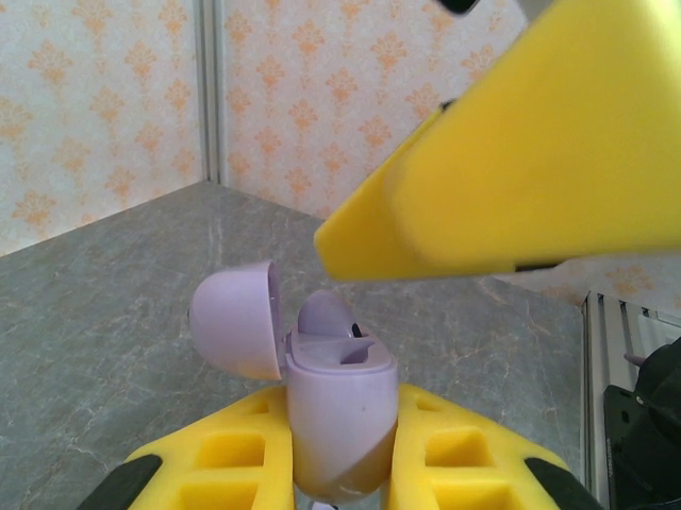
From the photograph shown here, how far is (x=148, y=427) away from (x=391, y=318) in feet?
0.968

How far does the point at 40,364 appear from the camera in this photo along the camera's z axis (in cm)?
40.2

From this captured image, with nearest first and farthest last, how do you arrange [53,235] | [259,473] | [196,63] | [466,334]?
[259,473] < [466,334] < [53,235] < [196,63]

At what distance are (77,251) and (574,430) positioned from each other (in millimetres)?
640

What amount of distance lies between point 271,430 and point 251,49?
0.787 meters

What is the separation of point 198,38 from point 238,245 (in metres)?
0.401

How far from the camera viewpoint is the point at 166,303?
1.646ft

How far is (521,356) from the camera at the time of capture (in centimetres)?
49.1

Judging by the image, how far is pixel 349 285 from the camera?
57.9cm

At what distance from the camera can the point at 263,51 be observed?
0.727m

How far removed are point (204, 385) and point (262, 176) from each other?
20.50 inches

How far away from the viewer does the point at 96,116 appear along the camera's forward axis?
2.072 ft

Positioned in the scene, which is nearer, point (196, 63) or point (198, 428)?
point (198, 428)

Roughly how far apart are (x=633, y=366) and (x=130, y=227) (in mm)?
715

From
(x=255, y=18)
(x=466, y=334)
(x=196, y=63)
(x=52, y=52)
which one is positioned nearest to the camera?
(x=466, y=334)

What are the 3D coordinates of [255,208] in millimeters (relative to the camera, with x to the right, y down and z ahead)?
(-142, -85, 751)

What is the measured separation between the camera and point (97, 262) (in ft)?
1.828

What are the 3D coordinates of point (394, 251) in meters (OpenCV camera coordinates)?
(0.010, -0.001, 0.073)

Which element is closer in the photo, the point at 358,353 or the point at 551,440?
the point at 358,353

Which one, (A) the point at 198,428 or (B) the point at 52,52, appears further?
(B) the point at 52,52

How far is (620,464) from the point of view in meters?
0.369

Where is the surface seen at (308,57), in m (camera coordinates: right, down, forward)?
(-0.045, -0.331, 0.694)

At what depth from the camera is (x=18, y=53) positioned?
51.9 cm
